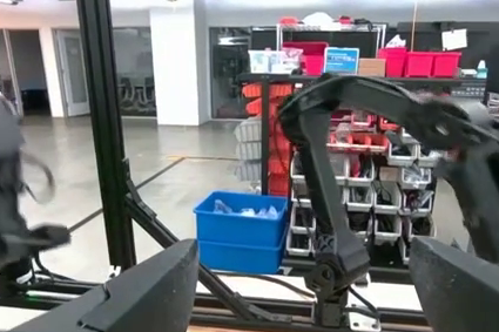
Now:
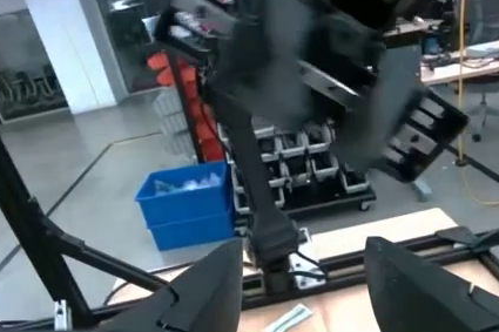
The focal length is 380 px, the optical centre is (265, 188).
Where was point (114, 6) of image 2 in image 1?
[221, 41]
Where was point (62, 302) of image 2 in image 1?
[117, 267]
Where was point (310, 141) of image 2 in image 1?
[379, 201]
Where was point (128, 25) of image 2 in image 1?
[228, 59]
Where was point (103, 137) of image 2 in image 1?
[179, 151]
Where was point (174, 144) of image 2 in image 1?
[243, 170]
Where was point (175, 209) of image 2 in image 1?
[228, 230]
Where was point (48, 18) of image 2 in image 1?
[164, 37]
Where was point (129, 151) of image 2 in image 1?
[198, 169]
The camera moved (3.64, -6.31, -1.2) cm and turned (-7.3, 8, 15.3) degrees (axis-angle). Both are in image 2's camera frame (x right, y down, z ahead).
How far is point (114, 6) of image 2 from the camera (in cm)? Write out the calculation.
In image 1: (221, 41)
Lens distortion: small
With the camera's turn undone = (221, 41) rotated by (7.3, -8, -15.3) degrees = (114, 3)
Shift in y = 3 − 6 = -3 px, too small to triangulate
Depth ≈ 538.6 cm
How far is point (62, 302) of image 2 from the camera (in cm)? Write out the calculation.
In image 1: (117, 267)
Lens distortion: small
With the camera's turn undone = (117, 267) rotated by (7.3, -8, -15.3) degrees = (79, 266)
Shift in y = 266 − 302 = -36 px
Pixels from centre = 266 − 188 = 78 px
Depth = (focal length × move down − pixels from centre × move ahead) / shift = (380 × (-6.31) − 78 × (-1.2)) / (-36) = (-2397.8 − (-93.6)) / (-36) = -2304.2 / (-36) = 64.0 cm
